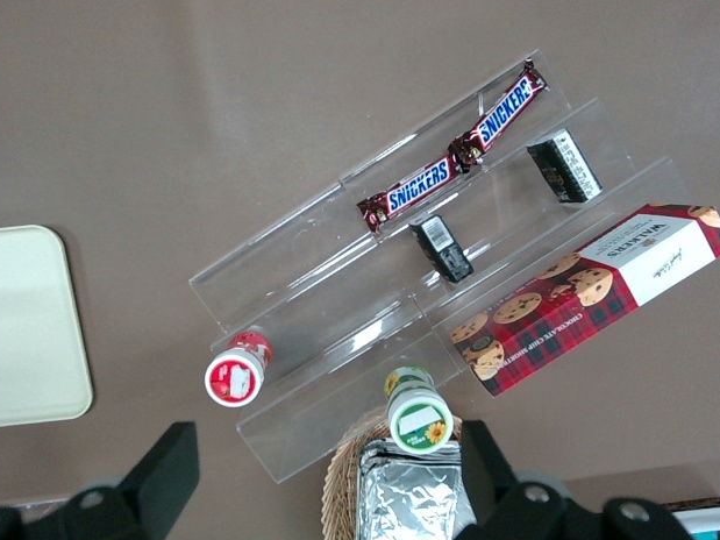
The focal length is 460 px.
> Do you think the spot at (185, 359) or the spot at (562, 269) is closer to the camera?
The spot at (562, 269).
> Who's farther from the camera here, the spot at (532, 153) or the spot at (200, 203)?
The spot at (200, 203).
> Checking: how far is the spot at (530, 154) from my camera right now?
52 centimeters.
> For this image, is the spot at (497, 82) less than 36 centimeters away from the camera? True or false?
False.
> What distance is there between the spot at (532, 153) and the spot at (530, 154)?
3 centimeters.
> Does the gap between the lens and the spot at (404, 14) exceed 100 centimeters? True or false?
False.
> The spot at (497, 82) is how far from the spot at (185, 359)?
53 centimeters.
